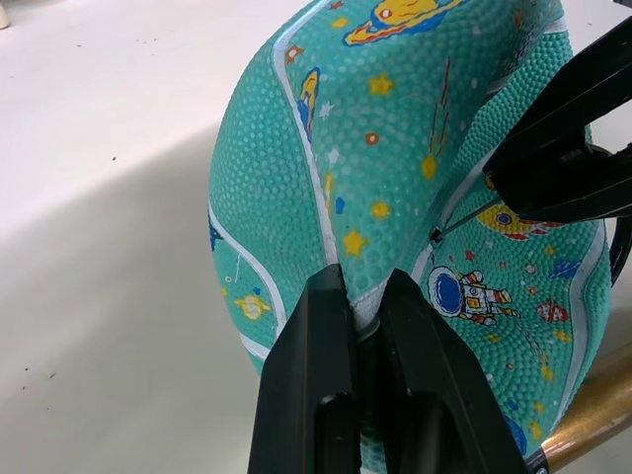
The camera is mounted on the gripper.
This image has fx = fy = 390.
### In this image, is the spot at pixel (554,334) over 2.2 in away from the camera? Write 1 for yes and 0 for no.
1

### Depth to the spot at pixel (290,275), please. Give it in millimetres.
roughly 112 mm

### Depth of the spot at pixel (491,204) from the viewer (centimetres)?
roughly 14.8 cm

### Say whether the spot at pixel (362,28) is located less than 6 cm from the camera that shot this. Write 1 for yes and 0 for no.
0

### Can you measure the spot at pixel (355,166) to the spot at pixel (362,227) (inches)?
roughly 0.5 in

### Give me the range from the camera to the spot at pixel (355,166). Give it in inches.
roughly 2.8 in

